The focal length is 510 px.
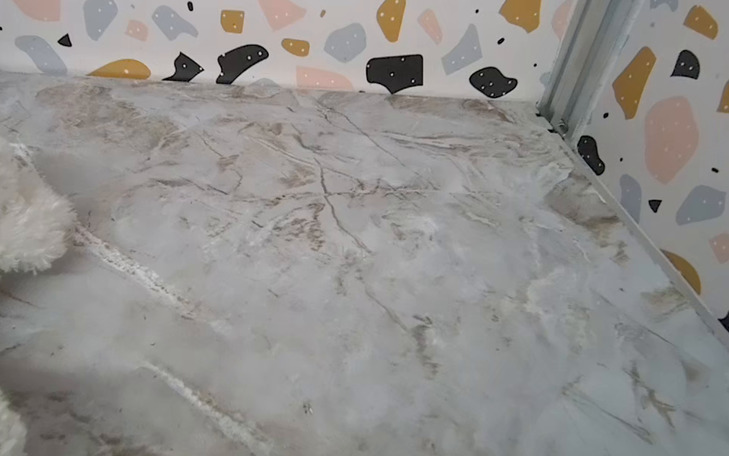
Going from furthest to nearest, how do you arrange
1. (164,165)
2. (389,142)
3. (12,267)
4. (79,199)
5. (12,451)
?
(389,142) > (164,165) > (79,199) > (12,267) > (12,451)

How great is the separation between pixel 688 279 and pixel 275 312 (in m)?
0.32

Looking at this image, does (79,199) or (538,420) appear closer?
(538,420)

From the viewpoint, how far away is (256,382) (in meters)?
0.22

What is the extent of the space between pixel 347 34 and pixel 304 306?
29.5 centimetres

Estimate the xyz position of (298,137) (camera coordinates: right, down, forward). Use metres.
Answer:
(-0.053, -0.065, 0.385)

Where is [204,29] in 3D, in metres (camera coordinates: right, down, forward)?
(-0.147, -0.169, 0.445)

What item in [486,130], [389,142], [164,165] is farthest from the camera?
[486,130]

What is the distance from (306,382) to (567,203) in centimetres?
23.5

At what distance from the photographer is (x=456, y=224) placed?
33.3 centimetres

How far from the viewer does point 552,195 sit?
37.9cm

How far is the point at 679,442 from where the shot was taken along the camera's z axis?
0.24 m

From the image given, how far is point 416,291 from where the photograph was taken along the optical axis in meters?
0.28

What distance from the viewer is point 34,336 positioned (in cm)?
21.8

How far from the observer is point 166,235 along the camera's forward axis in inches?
11.00

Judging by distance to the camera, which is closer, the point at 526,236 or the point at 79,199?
the point at 79,199

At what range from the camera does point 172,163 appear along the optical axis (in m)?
0.33

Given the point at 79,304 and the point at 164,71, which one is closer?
the point at 79,304

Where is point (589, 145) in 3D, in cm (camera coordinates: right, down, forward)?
(21.3, -7.5, 51.8)

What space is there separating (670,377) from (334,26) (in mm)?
358

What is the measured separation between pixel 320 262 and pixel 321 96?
20.3 cm

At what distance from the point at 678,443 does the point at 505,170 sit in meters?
0.20

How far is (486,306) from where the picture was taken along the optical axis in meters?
0.28
